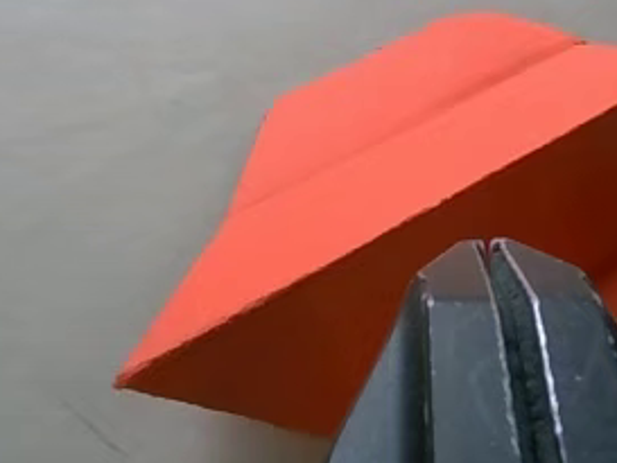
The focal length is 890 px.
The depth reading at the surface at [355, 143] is 7.2 in.
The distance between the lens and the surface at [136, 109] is 8.3 in.
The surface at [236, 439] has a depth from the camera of 6.4 in.
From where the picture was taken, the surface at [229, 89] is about 8.5 in away.
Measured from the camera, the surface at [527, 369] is 2.6 in away.
